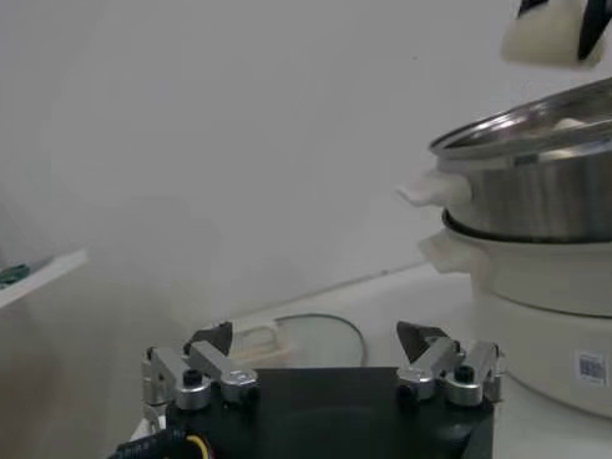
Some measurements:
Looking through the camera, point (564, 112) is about 46.1 centimetres away.
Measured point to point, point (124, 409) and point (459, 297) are 68.6 centimetres apart.
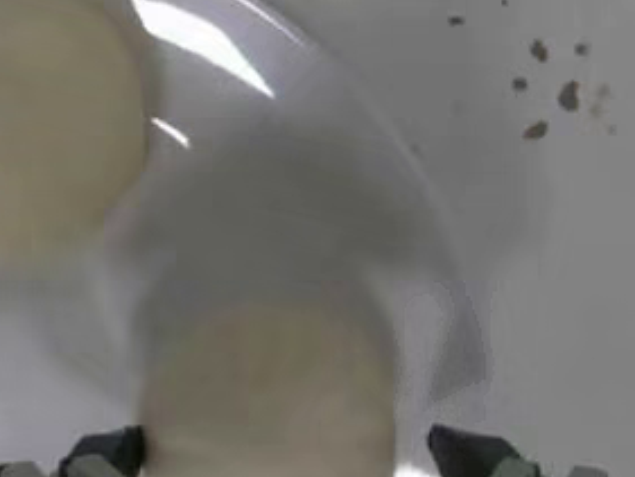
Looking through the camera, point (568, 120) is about 27.5 centimetres away.
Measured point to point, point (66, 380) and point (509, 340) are 15.4 centimetres apart.
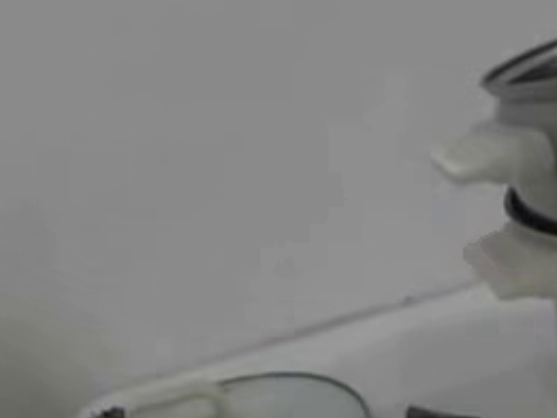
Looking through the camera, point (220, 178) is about 69.8 centimetres away.
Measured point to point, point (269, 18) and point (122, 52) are 14.4 centimetres apart.
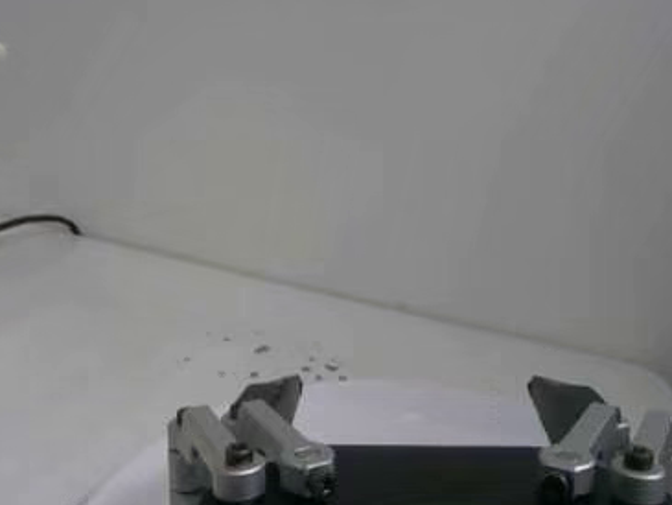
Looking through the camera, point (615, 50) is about 48.6 centimetres away.
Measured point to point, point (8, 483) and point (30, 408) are 6.6 centimetres apart.
